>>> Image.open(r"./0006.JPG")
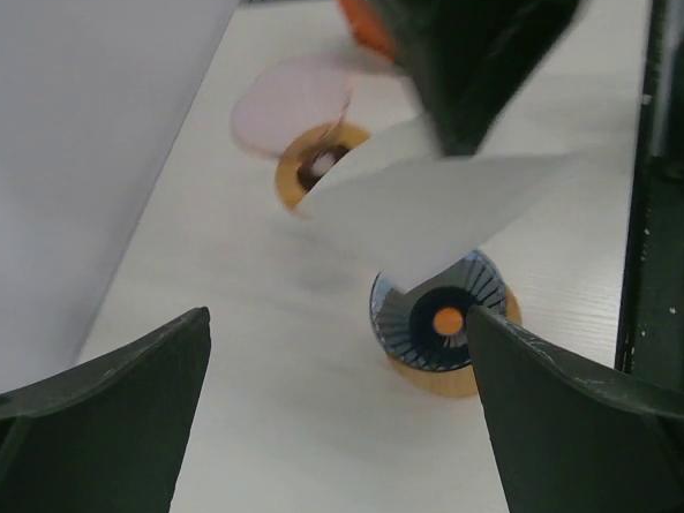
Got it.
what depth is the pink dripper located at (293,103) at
Around 74.2cm.
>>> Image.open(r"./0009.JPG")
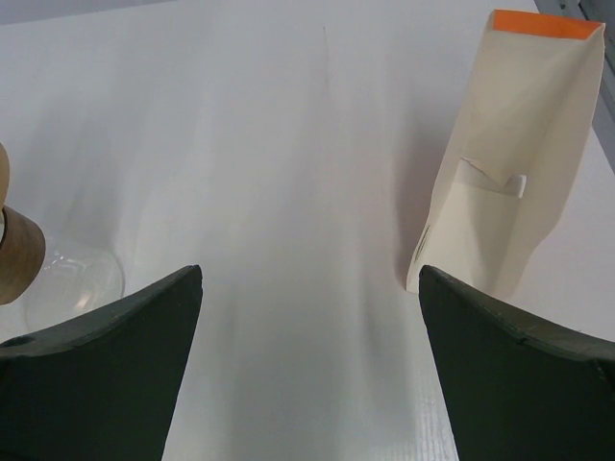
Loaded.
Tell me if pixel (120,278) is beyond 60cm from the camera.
No.
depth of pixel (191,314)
Around 13.7cm.
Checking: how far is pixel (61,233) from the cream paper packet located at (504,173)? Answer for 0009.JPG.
Around 37.6cm.
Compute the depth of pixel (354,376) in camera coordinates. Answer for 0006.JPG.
Around 53.7cm.
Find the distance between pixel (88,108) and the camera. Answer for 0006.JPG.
Around 64.1cm.
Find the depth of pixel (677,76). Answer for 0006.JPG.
Around 54.6cm.
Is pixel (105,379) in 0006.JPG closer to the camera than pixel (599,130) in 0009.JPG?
Yes.
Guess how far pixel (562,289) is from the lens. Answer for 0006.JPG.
Around 50.2cm.
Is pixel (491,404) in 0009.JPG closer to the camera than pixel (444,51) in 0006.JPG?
Yes.
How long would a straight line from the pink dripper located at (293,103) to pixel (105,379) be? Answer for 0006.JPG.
Around 71.1cm.
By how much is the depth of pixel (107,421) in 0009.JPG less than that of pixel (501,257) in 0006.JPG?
45.6cm.
